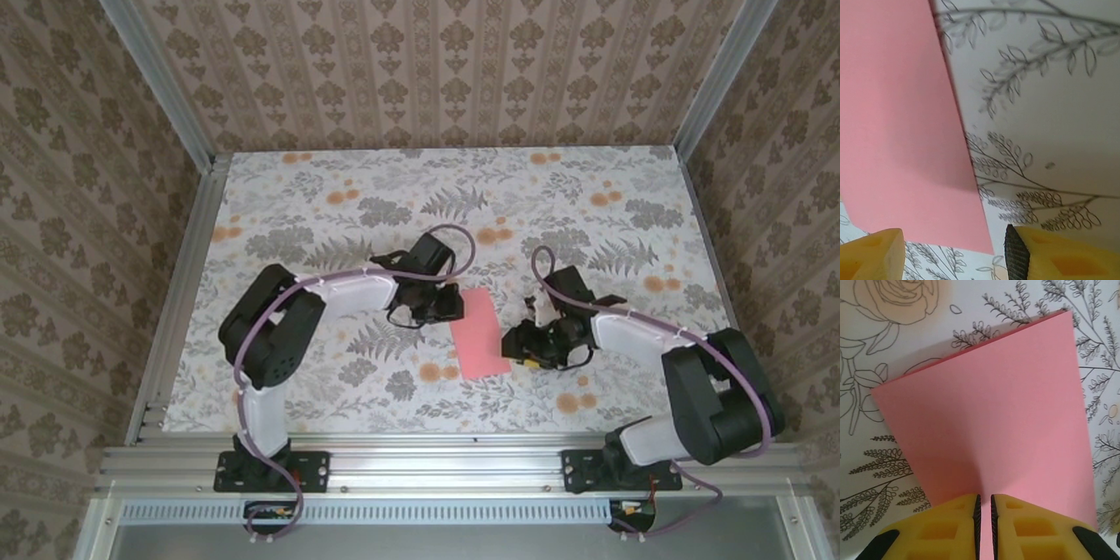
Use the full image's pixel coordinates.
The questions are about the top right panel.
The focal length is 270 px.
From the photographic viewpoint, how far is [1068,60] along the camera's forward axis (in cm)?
7.0

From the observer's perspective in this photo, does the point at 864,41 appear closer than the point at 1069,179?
No

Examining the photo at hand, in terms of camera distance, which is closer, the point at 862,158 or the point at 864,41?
the point at 864,41

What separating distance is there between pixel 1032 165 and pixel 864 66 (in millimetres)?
78

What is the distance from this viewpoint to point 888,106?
0.111 m

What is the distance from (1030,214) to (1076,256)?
0.077 feet

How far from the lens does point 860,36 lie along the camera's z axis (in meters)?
0.104

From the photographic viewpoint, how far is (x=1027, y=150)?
8.6 centimetres

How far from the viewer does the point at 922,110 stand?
10.2cm

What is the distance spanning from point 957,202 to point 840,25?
8.8 centimetres

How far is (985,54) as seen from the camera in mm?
81

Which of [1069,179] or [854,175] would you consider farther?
[854,175]

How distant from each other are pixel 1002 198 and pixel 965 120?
0.103ft

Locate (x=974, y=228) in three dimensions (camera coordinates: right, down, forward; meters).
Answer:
(-0.002, 0.036, 0.113)

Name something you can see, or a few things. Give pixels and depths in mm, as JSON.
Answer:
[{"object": "sheet", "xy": [875, 107], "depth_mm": 116}]

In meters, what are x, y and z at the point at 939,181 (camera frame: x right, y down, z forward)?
(-0.017, 0.017, 0.113)

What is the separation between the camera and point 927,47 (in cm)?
9.0

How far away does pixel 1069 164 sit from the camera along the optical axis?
0.267 ft
